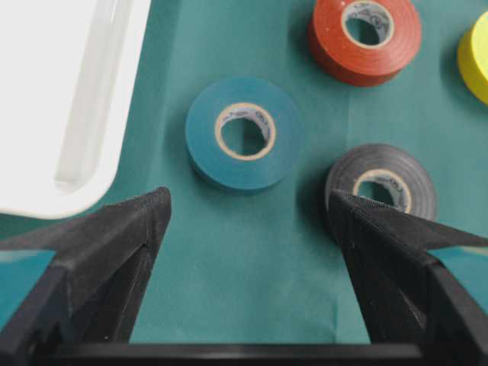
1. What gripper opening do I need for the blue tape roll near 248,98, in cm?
6.9 cm
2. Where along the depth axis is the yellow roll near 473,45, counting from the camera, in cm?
33.2 cm
